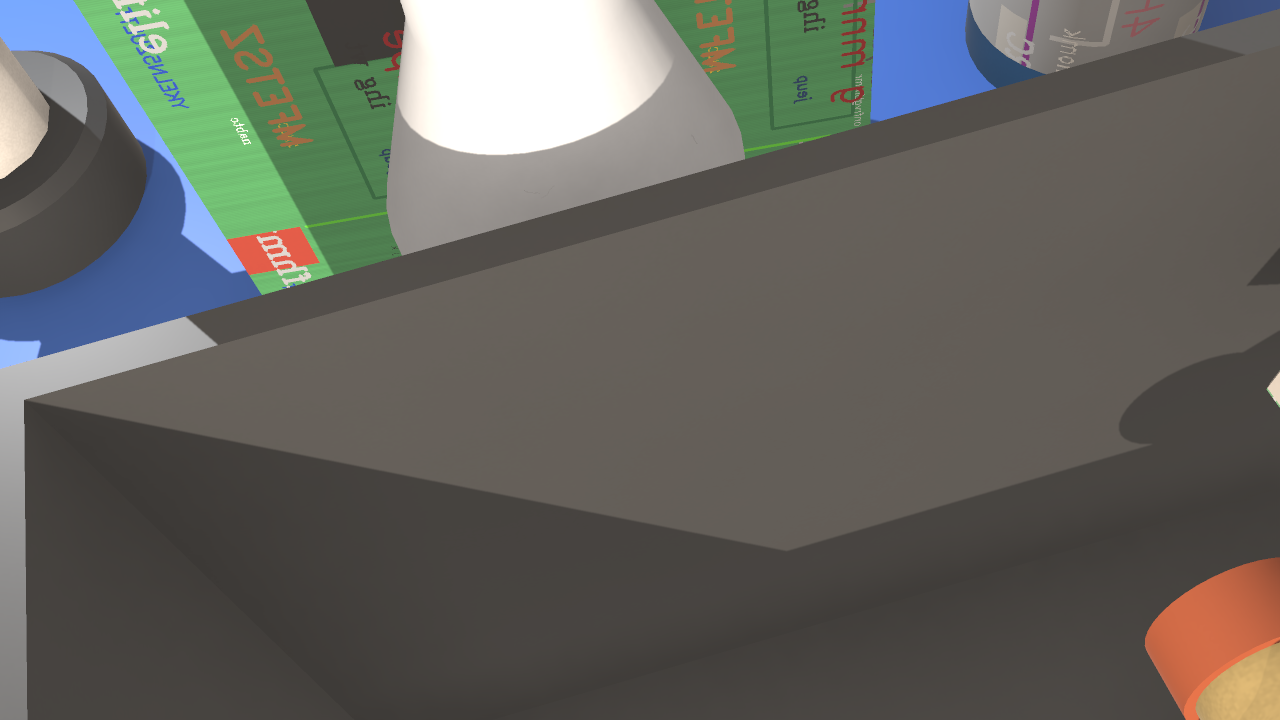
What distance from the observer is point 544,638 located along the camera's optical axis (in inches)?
11.09

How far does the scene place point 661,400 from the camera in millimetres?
213

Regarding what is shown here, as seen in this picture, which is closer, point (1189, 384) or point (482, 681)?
point (1189, 384)

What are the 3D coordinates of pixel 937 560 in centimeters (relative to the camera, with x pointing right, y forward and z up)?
(6.7, 30.3, -4.5)

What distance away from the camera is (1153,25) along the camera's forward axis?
36.0 cm

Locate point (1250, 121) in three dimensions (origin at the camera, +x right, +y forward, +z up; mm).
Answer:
(86, 191, 34)

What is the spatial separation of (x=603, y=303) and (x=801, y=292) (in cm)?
3.1

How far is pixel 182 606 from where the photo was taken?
0.681 feet

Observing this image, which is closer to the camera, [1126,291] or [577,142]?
[577,142]

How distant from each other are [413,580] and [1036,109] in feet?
0.445

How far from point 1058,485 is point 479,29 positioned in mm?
170

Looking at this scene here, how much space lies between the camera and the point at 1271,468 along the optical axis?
12.15 inches

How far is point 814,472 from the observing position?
0.817ft

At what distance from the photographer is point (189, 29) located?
0.267m

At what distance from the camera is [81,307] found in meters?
0.397

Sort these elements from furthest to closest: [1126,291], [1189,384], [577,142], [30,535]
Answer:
[1189,384] → [1126,291] → [577,142] → [30,535]

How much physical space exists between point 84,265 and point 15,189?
3.1 cm

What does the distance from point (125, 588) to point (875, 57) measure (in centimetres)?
29.3

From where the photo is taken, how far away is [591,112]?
0.187 meters

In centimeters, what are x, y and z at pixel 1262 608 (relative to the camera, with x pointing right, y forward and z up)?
(9.7, 20.9, -3.9)

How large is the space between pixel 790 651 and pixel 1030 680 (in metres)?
0.054

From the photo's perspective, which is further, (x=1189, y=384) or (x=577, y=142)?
(x=1189, y=384)

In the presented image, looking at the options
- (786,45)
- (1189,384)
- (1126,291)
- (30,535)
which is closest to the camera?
(30,535)
